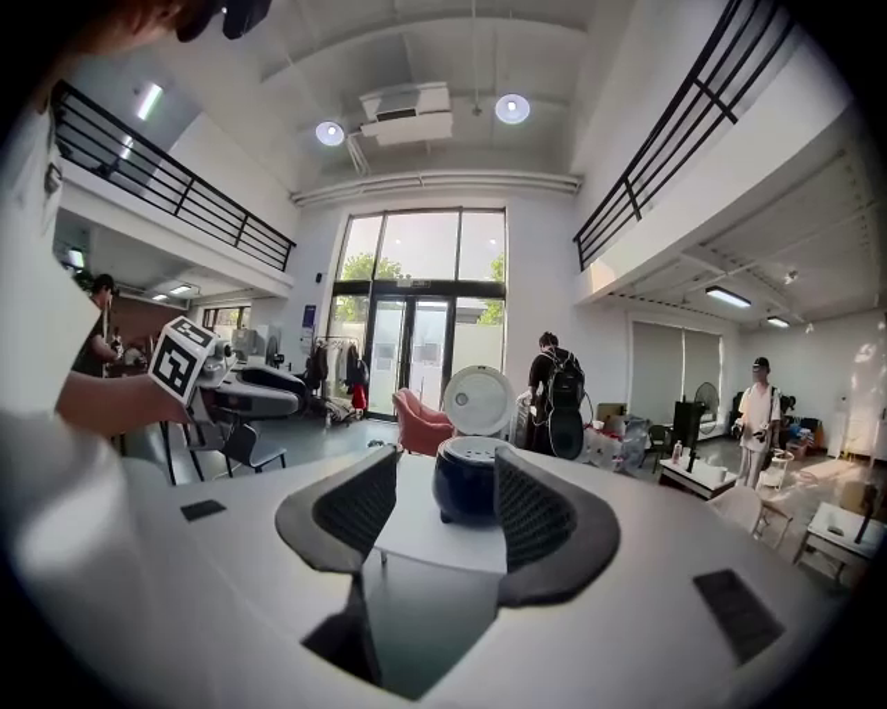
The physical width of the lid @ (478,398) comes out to 260 mm.
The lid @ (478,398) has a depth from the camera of 768 mm.
